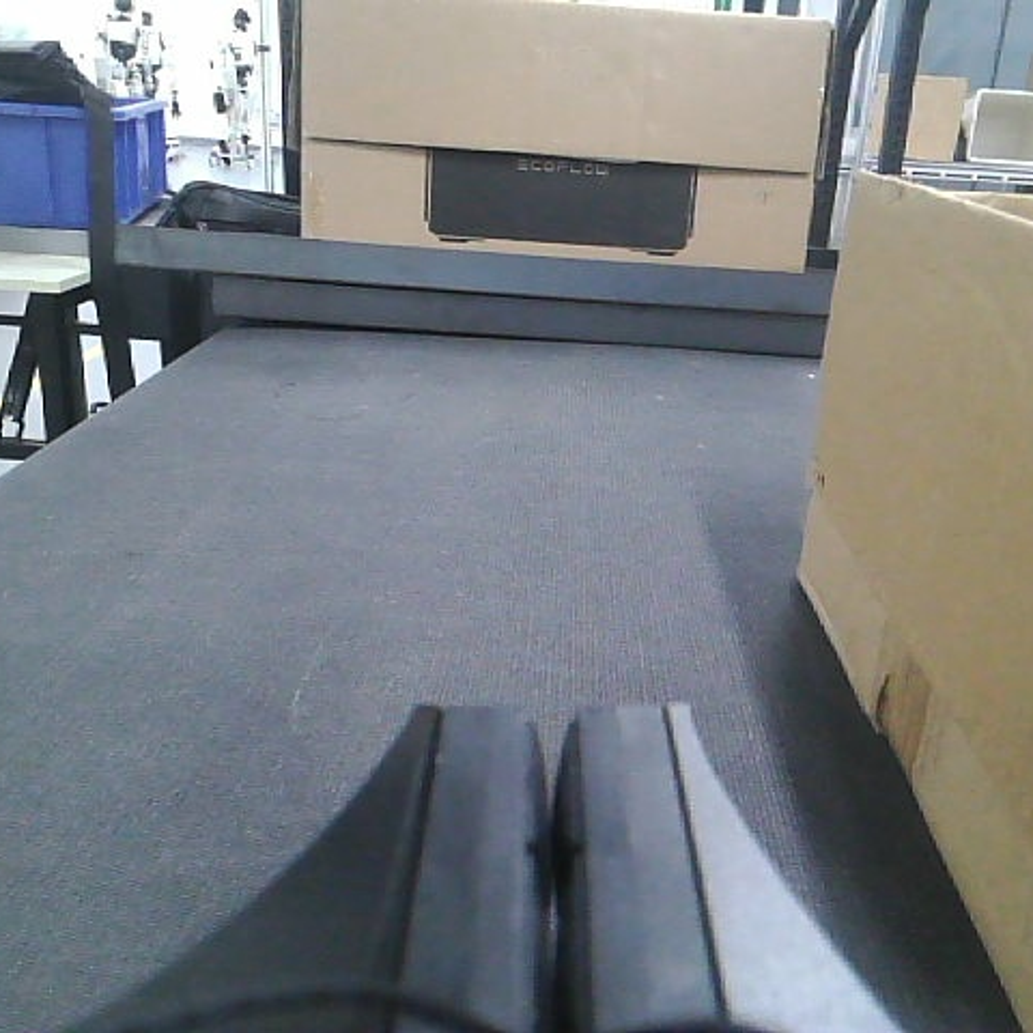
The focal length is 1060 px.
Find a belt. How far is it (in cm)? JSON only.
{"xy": [343, 539], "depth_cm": 57.6}
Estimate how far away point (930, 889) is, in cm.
33.7
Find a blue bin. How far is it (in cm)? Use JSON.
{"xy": [20, 158], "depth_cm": 136.6}
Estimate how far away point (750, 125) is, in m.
1.083
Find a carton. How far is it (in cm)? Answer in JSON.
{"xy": [1029, 539], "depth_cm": 28.3}
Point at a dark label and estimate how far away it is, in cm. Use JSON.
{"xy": [562, 203], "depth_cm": 111.6}
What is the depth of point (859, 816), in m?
0.370
